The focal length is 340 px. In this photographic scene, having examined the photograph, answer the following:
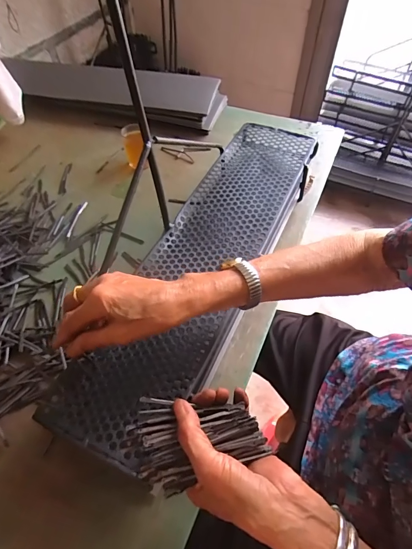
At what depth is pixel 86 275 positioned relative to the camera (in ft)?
1.905

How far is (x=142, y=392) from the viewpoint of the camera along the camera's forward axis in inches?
14.85

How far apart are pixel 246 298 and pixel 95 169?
54.6 cm

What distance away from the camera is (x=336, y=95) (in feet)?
5.035

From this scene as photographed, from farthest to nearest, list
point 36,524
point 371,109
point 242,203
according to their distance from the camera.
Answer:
point 371,109
point 242,203
point 36,524

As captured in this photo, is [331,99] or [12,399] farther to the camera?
[331,99]

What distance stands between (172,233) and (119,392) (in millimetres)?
235

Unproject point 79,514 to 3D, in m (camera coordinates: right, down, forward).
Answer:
(-0.139, 0.266, 0.380)

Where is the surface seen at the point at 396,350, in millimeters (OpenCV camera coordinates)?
(246, 99, 445)

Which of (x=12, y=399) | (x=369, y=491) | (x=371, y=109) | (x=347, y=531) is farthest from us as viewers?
(x=371, y=109)

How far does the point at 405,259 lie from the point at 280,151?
0.367m

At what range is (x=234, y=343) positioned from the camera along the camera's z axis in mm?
497

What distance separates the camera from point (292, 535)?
0.802 ft

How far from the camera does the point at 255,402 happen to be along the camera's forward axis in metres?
1.057

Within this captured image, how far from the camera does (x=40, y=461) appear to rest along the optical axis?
0.408m

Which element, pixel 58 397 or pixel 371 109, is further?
pixel 371 109

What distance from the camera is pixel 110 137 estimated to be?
825 mm

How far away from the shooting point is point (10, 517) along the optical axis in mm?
381

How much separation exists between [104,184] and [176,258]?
1.102ft

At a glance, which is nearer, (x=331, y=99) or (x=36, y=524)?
(x=36, y=524)

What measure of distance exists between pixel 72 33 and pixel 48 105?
68.5cm

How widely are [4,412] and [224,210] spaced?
40.9 cm

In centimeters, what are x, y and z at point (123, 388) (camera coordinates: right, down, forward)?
(-9.2, 12.7, 38.3)
